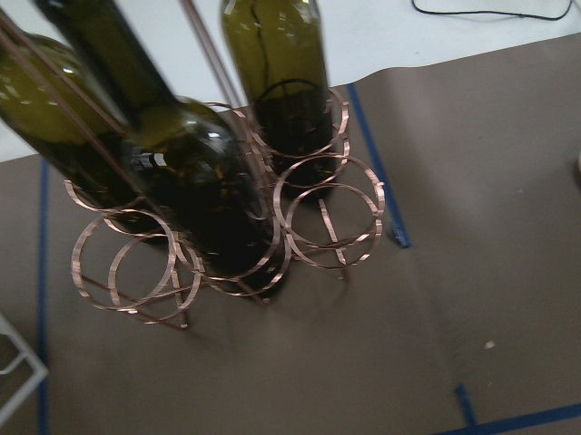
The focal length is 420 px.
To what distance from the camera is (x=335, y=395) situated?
0.416 metres

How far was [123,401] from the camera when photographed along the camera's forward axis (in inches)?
17.83

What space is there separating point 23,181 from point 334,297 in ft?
1.402

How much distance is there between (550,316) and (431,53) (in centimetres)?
33.2

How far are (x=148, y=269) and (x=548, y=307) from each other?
41.1 centimetres

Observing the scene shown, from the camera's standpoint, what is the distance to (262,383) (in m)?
0.436

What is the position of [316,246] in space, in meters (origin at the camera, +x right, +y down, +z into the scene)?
(0.027, 0.028, 0.448)

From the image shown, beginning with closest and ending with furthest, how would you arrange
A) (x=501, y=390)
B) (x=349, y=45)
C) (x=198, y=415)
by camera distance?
(x=501, y=390)
(x=198, y=415)
(x=349, y=45)

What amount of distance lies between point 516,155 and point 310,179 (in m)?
0.219

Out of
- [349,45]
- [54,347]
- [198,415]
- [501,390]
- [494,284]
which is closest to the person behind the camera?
[501,390]

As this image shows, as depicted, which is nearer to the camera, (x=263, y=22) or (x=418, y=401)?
(x=263, y=22)

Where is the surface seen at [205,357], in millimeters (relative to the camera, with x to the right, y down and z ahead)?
(-92, 148, 455)

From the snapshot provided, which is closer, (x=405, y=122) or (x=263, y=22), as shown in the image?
(x=263, y=22)

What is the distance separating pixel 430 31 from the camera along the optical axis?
21.22 inches

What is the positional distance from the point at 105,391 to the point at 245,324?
0.169m

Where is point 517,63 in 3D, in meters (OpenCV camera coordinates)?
(0.264, -0.182, 0.490)

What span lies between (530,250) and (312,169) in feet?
0.751

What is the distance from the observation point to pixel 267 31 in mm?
309

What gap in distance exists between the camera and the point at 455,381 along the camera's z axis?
0.393 metres

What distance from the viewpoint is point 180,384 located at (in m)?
0.451

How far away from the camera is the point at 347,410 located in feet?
1.337

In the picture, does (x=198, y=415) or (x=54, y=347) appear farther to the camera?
(x=54, y=347)

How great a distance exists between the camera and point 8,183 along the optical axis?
0.550 metres
